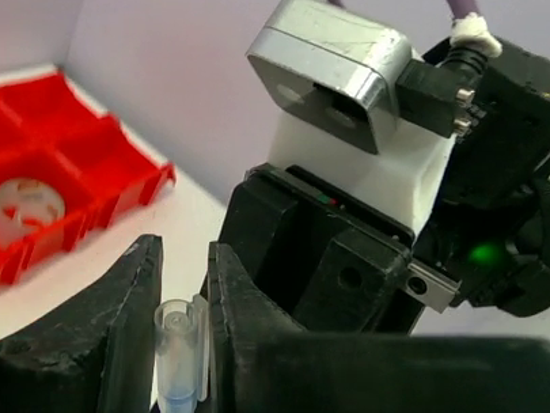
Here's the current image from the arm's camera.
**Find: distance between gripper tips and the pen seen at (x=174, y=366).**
3.1 centimeters.

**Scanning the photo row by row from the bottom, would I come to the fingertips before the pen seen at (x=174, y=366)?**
No.

